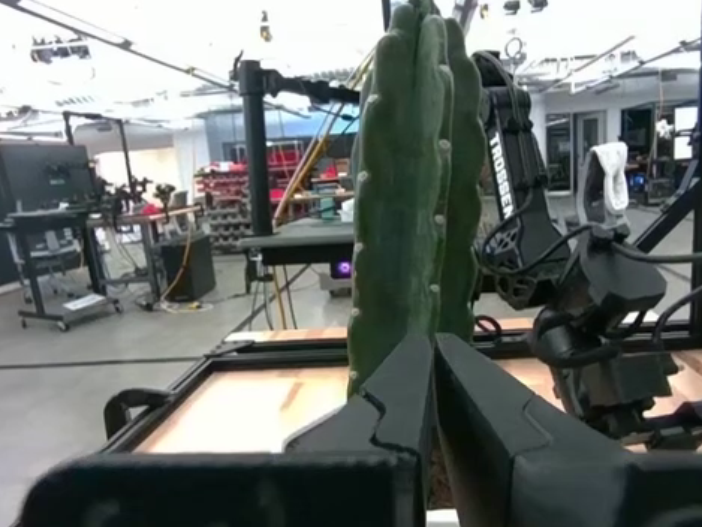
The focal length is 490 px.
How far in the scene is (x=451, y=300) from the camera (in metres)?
0.232

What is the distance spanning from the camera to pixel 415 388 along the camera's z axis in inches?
2.96

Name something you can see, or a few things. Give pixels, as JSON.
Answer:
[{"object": "spiky green plant", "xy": [413, 190]}]

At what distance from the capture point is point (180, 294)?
4.555 m

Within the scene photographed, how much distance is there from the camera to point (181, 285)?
4.525 m

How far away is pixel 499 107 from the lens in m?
0.507

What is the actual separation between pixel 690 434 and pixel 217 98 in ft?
17.680

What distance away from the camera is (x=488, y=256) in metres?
0.502

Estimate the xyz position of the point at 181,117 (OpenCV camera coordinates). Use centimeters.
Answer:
(-175.3, -152.2, 519.6)

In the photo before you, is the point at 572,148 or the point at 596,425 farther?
the point at 572,148

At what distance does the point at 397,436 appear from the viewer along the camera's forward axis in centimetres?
6.1

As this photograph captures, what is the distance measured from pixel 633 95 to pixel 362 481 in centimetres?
535.5

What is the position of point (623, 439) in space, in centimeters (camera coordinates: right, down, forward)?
(22.2, 14.4, 37.6)

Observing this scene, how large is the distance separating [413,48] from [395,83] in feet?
0.061

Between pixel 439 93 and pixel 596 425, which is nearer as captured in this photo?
pixel 439 93

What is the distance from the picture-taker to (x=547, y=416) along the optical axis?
65 millimetres

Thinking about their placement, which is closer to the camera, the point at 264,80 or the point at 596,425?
the point at 596,425

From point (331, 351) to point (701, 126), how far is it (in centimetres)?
59.8
